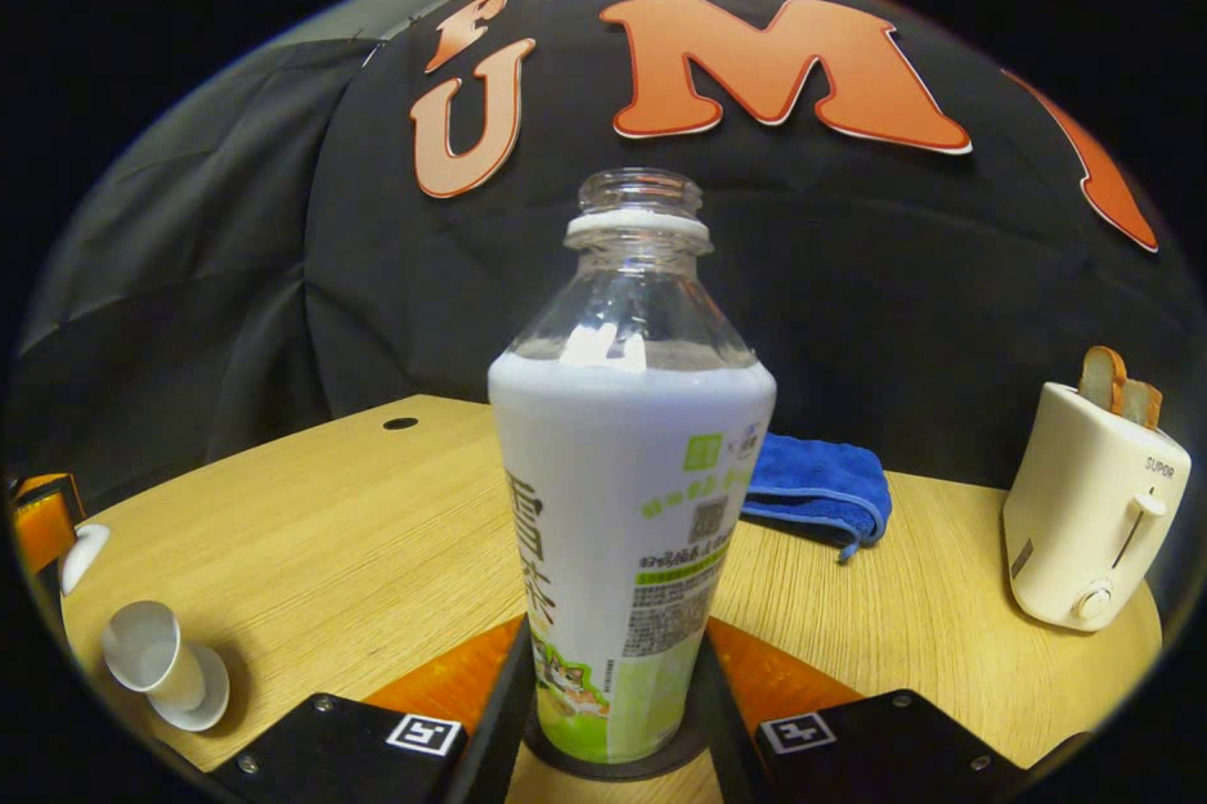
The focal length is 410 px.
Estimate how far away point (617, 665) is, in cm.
8.4
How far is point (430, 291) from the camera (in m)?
0.504
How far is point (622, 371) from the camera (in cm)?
6.1
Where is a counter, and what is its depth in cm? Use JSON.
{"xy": [322, 551], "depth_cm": 25.5}
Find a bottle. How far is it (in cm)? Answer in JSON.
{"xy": [624, 486], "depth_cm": 6.5}
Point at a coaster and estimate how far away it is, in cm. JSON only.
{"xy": [553, 753], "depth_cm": 11.4}
